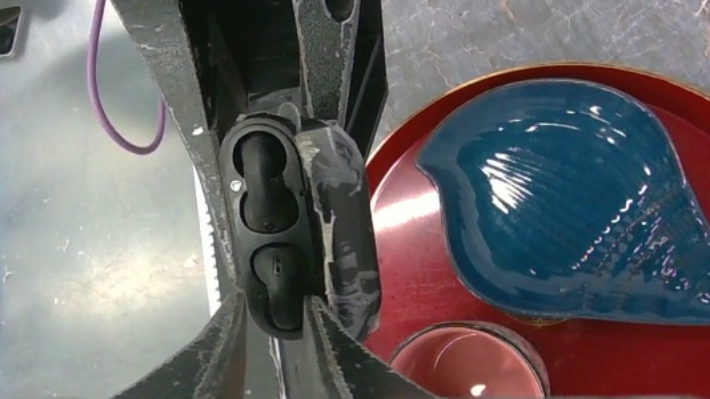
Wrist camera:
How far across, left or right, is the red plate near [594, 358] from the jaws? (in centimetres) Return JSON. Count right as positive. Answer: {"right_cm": 21}
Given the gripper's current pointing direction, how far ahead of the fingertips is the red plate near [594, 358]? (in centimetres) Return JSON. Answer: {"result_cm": 8}
